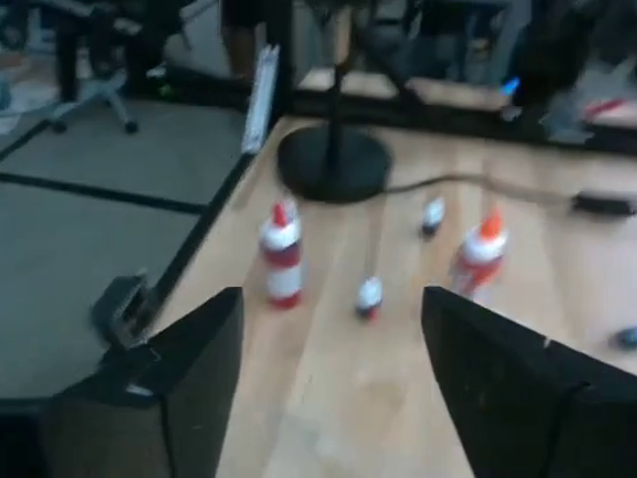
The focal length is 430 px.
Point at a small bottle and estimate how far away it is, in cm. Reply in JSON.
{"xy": [477, 266], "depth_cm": 34.6}
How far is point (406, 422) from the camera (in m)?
0.331
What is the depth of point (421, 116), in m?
0.640
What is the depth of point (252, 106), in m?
0.611
